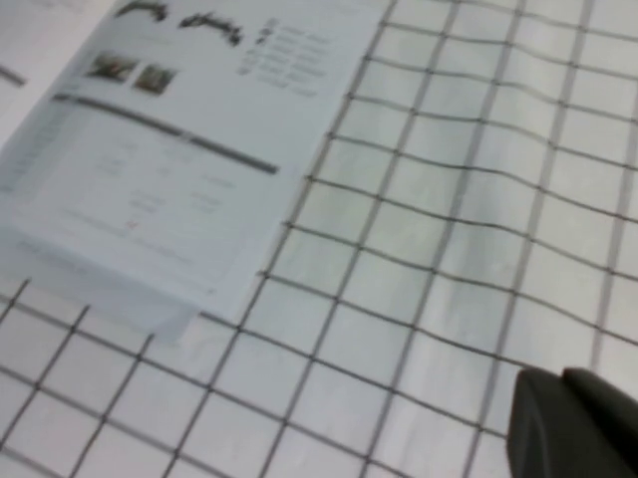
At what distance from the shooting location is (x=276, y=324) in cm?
36.5

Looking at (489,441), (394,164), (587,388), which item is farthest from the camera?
(394,164)

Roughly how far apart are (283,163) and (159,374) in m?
0.161

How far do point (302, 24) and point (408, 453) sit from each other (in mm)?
329

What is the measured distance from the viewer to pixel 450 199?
1.291 ft

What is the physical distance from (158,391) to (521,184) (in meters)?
0.259

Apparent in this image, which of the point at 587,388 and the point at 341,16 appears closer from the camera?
the point at 587,388

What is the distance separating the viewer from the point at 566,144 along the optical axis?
40.8 centimetres

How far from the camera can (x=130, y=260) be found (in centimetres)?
38.2

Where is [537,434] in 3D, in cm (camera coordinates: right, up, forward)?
(3.6, -3.0, 9.9)

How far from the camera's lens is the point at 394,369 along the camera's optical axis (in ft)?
1.129

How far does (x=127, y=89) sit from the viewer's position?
44.5cm

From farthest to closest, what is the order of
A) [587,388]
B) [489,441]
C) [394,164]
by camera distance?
1. [394,164]
2. [489,441]
3. [587,388]

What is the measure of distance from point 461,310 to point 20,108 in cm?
34.0

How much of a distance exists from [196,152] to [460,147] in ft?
0.591

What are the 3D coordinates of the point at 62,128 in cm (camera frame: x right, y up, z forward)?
(-18.0, 8.7, 43.2)

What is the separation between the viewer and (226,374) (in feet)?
1.161

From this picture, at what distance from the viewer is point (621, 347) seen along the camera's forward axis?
338mm

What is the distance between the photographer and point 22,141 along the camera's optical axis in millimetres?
430

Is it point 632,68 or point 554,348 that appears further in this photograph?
point 632,68

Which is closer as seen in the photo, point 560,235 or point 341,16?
point 560,235

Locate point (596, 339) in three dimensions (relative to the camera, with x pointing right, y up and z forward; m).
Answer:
(0.156, -0.049, 0.341)

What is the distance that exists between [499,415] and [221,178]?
228mm
